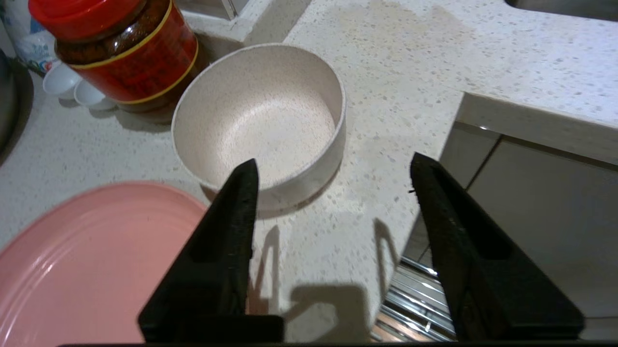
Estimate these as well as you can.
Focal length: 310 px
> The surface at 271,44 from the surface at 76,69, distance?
About 144mm.
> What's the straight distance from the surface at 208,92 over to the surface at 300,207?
About 116mm apart.
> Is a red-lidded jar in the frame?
yes
